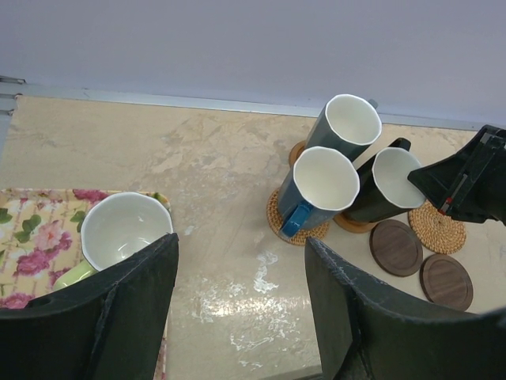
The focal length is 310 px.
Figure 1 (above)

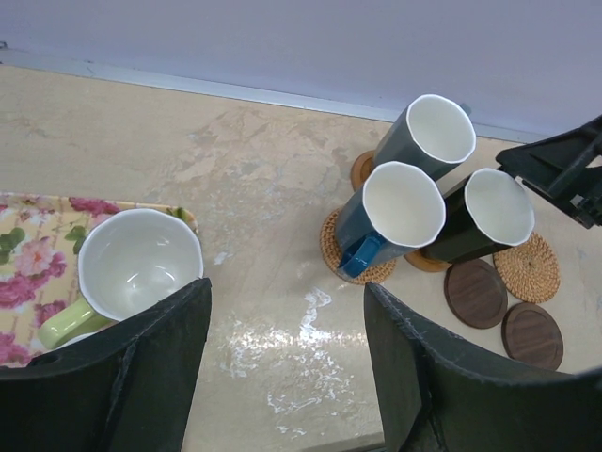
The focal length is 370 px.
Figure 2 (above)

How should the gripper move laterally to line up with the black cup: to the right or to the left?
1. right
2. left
1
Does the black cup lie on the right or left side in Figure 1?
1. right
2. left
1
